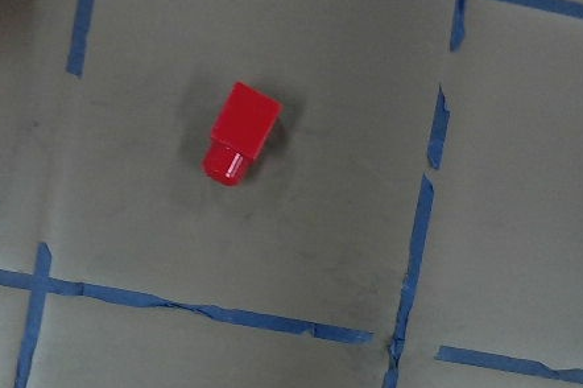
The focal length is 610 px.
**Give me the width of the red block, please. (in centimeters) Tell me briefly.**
Roughly 3.1 cm.

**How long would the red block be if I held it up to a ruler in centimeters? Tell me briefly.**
Roughly 5.8 cm.

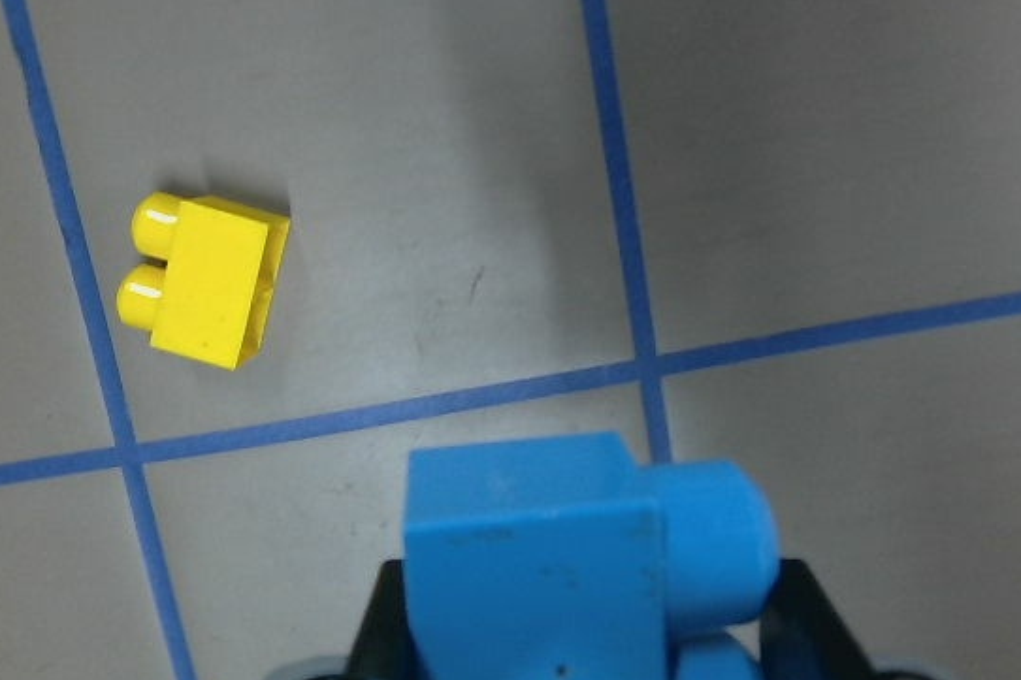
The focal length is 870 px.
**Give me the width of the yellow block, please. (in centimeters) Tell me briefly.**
Roughly 5.8 cm.

